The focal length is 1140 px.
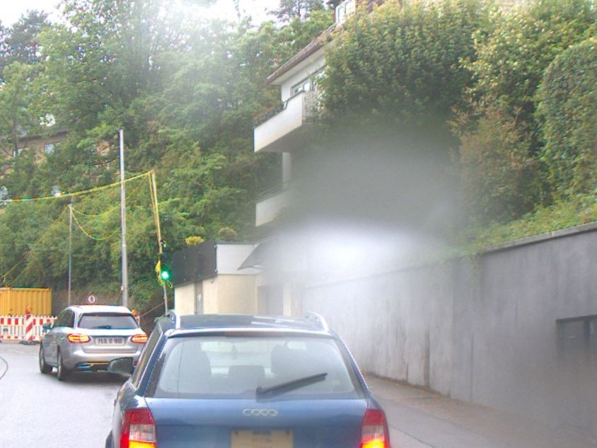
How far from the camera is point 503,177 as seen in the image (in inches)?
693

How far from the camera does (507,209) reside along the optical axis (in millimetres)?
17732

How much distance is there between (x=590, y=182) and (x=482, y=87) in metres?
4.50

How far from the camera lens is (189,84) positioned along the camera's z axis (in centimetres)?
5425

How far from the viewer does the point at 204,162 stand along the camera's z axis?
51.8 meters

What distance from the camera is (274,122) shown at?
42.5m

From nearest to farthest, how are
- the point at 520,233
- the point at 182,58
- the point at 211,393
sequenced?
1. the point at 211,393
2. the point at 520,233
3. the point at 182,58

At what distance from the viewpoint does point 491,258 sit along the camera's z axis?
50.3ft

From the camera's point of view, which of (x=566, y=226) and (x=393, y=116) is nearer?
(x=566, y=226)

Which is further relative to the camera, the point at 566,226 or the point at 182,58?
the point at 182,58

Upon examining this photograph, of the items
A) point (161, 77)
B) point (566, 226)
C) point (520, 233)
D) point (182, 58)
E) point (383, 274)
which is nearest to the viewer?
point (566, 226)

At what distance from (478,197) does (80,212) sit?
39514 millimetres

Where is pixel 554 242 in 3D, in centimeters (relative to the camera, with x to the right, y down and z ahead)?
(291, 21, 1319)

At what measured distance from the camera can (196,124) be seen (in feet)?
173

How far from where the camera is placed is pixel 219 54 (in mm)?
52030

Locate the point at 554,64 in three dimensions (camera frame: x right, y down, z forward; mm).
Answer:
(3954, -2337, 18030)

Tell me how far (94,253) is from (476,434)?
41.0 m

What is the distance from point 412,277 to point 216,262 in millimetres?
18629

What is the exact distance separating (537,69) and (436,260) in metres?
3.33

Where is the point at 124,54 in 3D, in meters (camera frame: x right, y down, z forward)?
(-9.15, -8.43, 60.07)

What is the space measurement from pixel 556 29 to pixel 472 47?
9.52 ft

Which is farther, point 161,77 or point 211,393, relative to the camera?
point 161,77

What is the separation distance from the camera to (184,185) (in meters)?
51.0
